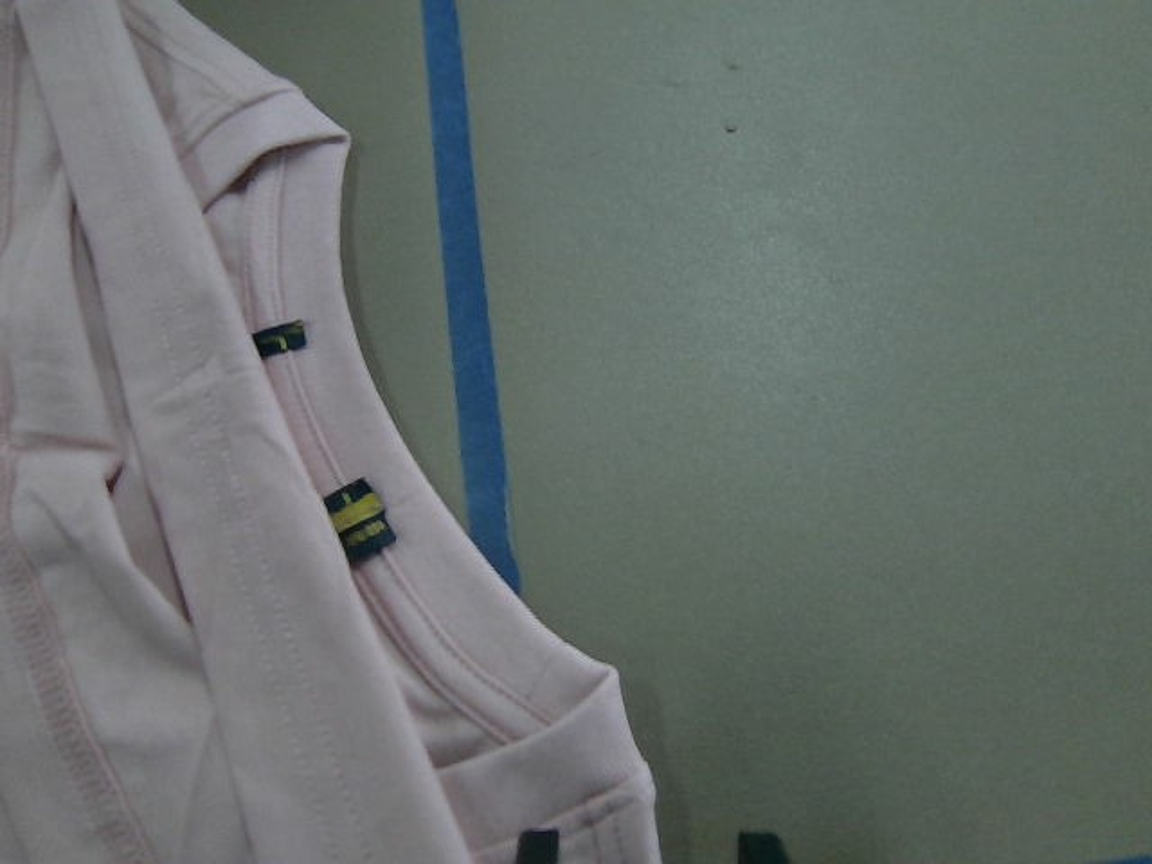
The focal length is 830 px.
### After applying np.flipud to the image, which would appear lower, the small black-and-yellow sleeve tags near (360,521) or the blue tape grid?
1. the small black-and-yellow sleeve tags
2. the blue tape grid
2

### If a crop mistakenly cut the small black-and-yellow sleeve tags near (360,521) out of the photo, which half was kept, right or left?
1. right
2. left
1

### Relative to the small black-and-yellow sleeve tags near (360,521), is the camera's pointing error a leftward one?
1. yes
2. no
2

